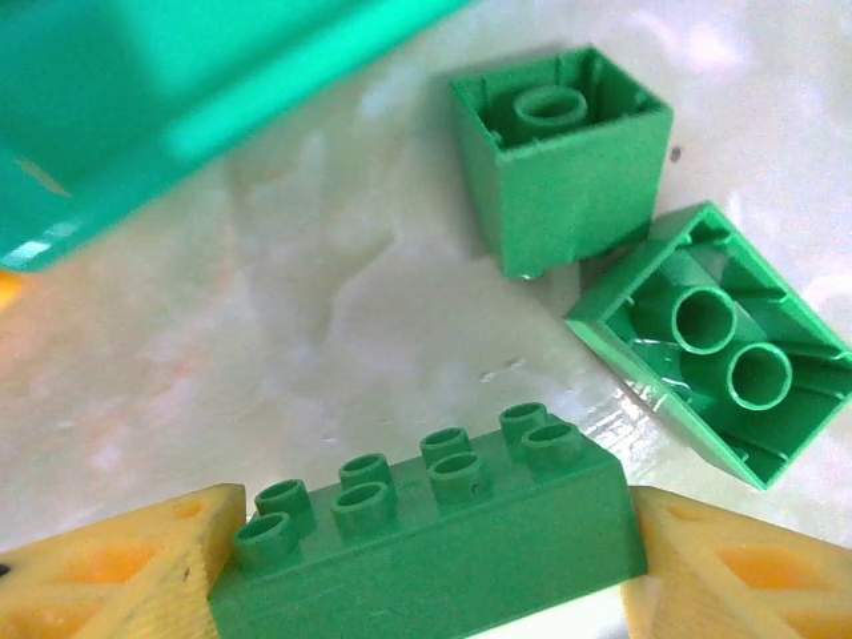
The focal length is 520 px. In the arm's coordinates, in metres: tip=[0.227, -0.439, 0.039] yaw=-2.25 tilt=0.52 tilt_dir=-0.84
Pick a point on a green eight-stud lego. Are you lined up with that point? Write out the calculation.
Green eight-stud lego: at (426, 513)
Spot straight below the gripper: (432, 482)
Error right in the picture ~ -0.003 m
Error up in the picture ~ 0.003 m
Picture right, in the arm's axes = (cos(yaw), sin(yaw)) = (cos(-2.25), sin(-2.25)) = (-0.628, -0.778)
Picture up, in the arm's axes = (-sin(yaw), cos(yaw)) = (0.778, -0.628)
Move = error right * picture right + error up * picture up = -0.003 * (-0.628, -0.778) + 0.003 * (0.778, -0.628) = (0.004, 0.000) m
New position = tip + move = (0.227, -0.439) + (0.004, 0.000) = (0.231, -0.439) m
Length of the move = sqrt(0.004**2 + 0.000**2) = 0.004 m
Lined up (within 0.02 m)? 0.004 < 0.02, so yes
